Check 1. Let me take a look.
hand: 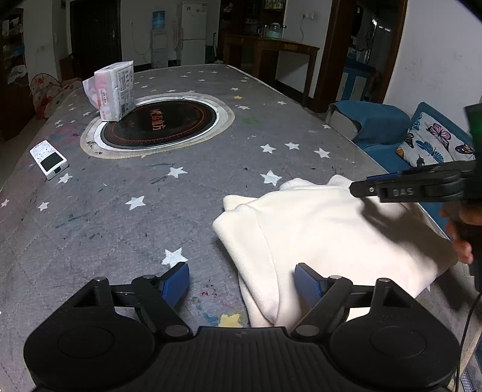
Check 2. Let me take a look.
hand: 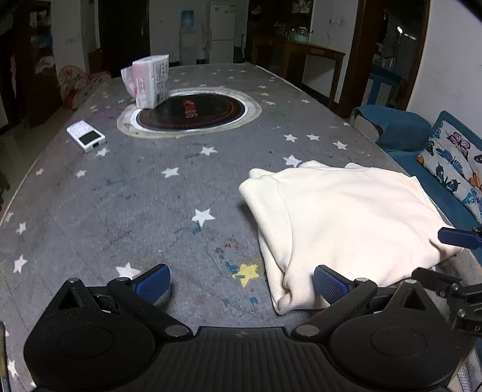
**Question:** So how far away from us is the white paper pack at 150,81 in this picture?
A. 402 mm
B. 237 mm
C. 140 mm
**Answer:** A

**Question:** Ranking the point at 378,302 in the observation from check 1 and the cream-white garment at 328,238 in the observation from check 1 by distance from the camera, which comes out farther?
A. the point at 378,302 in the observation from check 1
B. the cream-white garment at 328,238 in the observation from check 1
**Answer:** B

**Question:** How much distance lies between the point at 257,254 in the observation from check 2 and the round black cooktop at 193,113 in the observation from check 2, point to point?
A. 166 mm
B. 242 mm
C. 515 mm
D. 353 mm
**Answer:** D

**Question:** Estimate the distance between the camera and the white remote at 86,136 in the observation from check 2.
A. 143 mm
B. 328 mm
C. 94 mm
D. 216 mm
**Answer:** B

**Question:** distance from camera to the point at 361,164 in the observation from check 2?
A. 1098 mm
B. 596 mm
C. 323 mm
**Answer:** C

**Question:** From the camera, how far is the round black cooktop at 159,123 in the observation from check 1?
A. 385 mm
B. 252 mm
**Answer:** A

